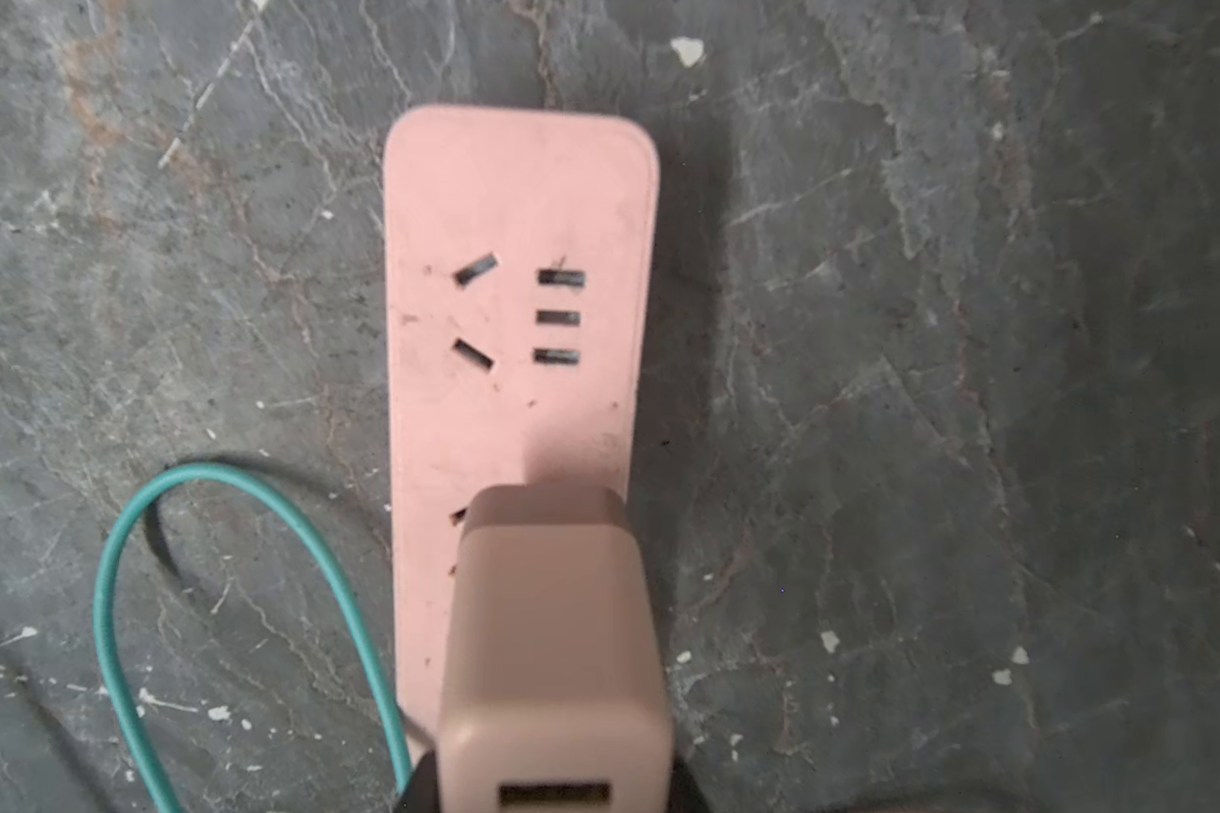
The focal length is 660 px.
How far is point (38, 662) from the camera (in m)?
0.164
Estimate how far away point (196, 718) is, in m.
0.172
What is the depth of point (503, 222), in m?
0.106
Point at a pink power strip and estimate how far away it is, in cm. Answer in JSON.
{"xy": [522, 193], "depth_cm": 10.5}
